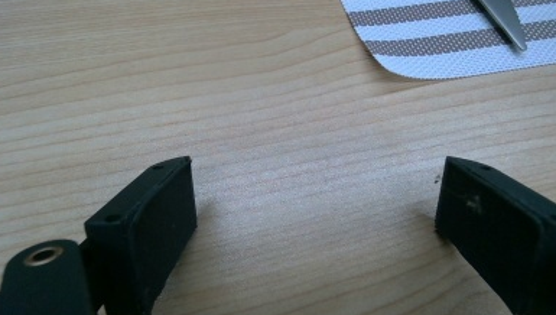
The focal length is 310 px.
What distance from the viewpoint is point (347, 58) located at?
13.6 centimetres

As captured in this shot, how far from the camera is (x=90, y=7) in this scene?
0.500 ft

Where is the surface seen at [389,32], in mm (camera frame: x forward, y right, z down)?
(142, 51, -57)

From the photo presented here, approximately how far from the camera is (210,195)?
10.7cm

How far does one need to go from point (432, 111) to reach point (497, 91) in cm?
3.2

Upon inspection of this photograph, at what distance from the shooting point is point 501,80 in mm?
130

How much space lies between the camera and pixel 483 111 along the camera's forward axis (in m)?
0.123

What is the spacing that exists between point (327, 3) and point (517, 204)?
12.7 cm

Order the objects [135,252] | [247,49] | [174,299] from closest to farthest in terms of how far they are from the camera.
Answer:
[135,252]
[174,299]
[247,49]

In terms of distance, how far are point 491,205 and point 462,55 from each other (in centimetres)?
9.3

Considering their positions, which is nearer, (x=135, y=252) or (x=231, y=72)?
(x=135, y=252)

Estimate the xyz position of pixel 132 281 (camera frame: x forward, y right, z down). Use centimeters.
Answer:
(6.3, -2.9, 2.5)

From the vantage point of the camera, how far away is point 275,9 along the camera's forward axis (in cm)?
15.1

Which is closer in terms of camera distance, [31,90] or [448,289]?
[448,289]

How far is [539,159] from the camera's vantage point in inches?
4.45

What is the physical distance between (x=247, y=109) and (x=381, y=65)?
0.195 ft

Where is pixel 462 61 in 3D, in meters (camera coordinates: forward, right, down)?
(0.134, 0.081, -0.042)

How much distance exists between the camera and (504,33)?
0.142m

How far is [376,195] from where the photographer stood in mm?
107

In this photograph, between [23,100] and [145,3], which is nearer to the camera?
[23,100]

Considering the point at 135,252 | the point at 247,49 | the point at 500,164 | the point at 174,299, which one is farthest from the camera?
the point at 247,49

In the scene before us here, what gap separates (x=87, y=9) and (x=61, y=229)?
0.110 m

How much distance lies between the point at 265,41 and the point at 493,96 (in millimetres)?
100
